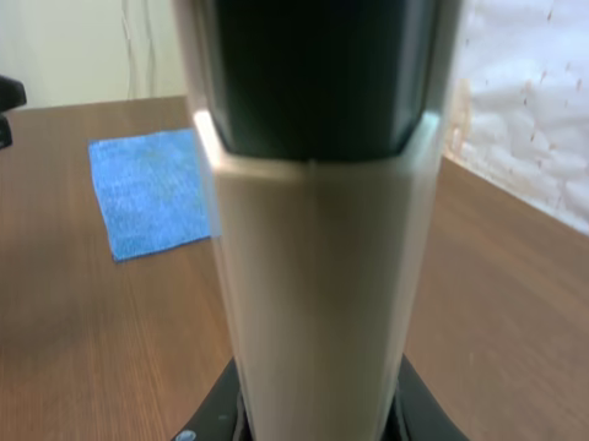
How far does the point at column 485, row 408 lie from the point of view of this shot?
Approx. 10.7 in.
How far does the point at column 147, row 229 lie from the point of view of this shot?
Approx. 17.0 in.
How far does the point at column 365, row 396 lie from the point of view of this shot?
Approx. 2.4 in.
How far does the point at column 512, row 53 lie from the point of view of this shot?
Approx. 19.7 in.
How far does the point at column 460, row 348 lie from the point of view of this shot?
Approx. 12.4 in.
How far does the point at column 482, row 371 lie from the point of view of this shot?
Approx. 11.7 in.
